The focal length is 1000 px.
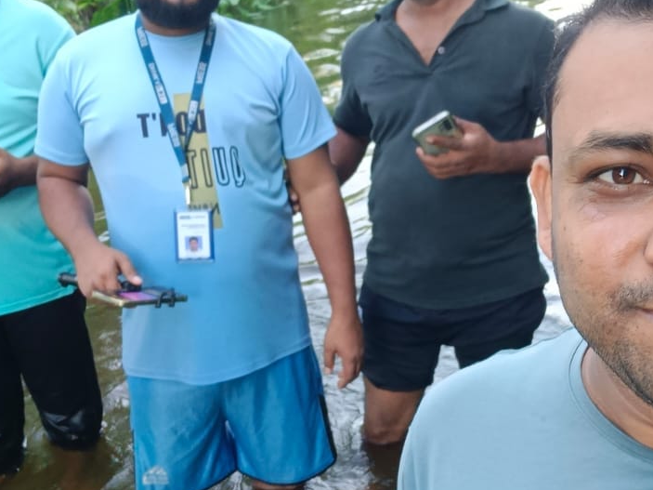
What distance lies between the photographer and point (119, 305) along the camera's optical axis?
292 centimetres

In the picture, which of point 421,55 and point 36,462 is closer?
point 421,55

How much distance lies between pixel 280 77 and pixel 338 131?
68cm

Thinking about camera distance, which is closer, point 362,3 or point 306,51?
point 306,51

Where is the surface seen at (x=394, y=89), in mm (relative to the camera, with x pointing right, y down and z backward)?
(228, -515, -3337)

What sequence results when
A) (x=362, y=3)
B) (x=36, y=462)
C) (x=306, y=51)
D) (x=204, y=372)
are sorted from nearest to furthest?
(x=204, y=372), (x=36, y=462), (x=306, y=51), (x=362, y=3)

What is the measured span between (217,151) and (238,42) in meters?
0.35

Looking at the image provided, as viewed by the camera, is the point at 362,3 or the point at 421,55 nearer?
the point at 421,55

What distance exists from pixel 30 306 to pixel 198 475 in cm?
88

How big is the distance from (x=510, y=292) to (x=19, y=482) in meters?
2.24

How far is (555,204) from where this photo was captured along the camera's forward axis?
1.30 metres

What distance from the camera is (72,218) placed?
310 centimetres

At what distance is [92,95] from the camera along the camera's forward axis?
9.90 ft

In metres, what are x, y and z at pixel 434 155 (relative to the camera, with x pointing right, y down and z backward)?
(0.33, -0.27, -3.04)

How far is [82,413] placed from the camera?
4019mm

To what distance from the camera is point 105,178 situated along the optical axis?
10.1 feet

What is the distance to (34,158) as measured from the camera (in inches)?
135

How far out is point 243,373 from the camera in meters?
3.13

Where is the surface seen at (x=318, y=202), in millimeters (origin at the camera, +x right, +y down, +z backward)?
(-24, -135, -3196)

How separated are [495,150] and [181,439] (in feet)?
4.43

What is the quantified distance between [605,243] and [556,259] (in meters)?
0.11

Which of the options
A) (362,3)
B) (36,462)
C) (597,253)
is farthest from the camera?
(362,3)

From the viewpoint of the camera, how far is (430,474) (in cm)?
137
